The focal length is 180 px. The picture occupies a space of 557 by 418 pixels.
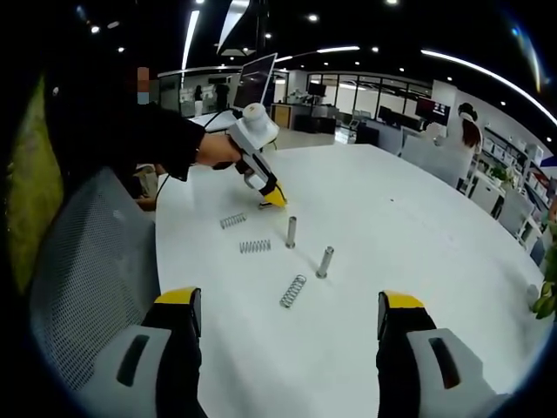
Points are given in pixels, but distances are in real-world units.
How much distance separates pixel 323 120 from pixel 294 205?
16.050ft

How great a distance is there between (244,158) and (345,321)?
29.3cm

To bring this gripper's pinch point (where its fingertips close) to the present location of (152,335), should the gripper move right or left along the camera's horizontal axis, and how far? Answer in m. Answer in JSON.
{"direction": "left", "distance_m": 0.064}

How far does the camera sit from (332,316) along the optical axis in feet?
0.694

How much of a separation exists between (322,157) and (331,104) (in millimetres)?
5436

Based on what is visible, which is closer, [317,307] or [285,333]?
[285,333]

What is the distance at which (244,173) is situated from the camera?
12.48 inches

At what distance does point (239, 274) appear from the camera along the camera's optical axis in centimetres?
25.9

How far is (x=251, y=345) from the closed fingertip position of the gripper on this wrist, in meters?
0.116

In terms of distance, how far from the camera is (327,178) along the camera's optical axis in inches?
22.01

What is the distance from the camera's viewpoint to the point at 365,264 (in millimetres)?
288

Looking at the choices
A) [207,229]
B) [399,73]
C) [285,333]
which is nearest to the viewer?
[285,333]

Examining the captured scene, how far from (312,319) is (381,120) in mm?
5104

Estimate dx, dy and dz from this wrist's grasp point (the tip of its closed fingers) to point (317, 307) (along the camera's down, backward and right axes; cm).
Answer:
(6.6, -9.8, 3.8)

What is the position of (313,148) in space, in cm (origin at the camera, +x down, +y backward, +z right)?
(-30.1, -82.3, 12.9)

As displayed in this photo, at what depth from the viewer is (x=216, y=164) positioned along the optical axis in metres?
0.312

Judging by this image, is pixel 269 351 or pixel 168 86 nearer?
pixel 269 351

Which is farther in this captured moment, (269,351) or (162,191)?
(162,191)

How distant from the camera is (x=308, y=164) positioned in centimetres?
64.5

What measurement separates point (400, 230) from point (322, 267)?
244 millimetres

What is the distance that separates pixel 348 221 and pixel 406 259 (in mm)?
150

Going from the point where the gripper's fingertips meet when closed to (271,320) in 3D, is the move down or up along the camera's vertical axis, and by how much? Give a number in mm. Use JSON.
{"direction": "down", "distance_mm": 75}

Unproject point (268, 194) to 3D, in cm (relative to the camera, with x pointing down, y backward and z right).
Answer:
(-3.4, -34.6, -3.3)

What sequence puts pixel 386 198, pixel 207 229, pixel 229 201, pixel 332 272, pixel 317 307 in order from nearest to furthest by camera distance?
pixel 317 307 → pixel 332 272 → pixel 207 229 → pixel 229 201 → pixel 386 198

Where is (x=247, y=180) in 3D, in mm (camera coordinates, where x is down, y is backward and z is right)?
(-57, -319, -68)

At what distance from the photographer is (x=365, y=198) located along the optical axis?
0.471m

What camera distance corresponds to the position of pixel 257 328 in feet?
0.635
